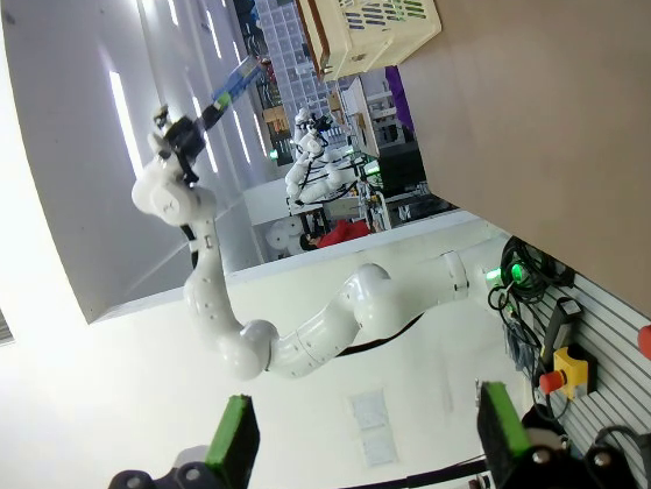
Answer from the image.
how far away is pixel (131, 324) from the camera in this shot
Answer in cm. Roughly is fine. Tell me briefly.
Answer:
The depth is 192 cm.
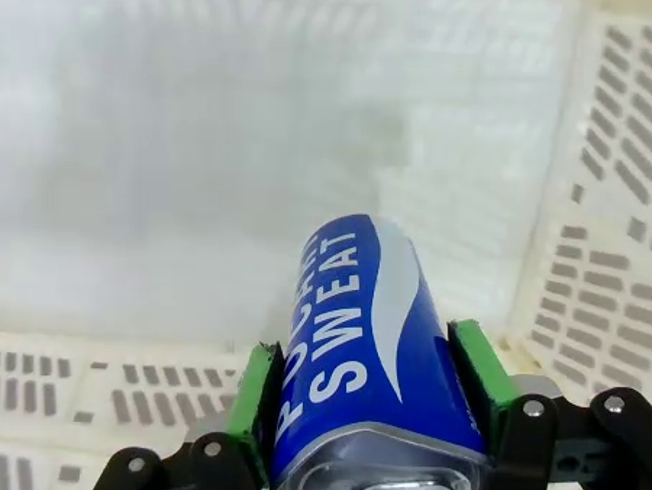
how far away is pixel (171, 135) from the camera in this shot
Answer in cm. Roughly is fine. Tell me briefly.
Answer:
The depth is 25 cm.
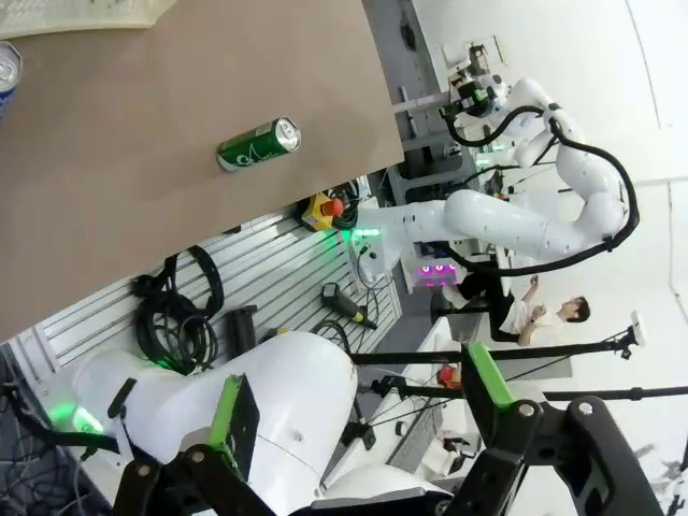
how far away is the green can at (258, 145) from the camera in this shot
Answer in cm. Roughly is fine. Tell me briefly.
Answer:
The depth is 53 cm.
